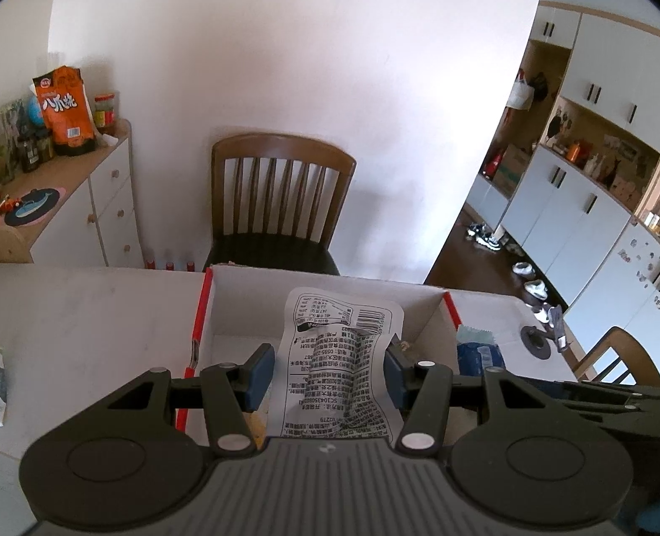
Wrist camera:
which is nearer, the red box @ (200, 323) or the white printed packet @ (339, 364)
white printed packet

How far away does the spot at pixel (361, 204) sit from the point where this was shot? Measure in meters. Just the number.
1.161

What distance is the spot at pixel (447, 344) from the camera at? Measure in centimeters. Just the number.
34.1

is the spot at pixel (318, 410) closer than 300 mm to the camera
Yes.

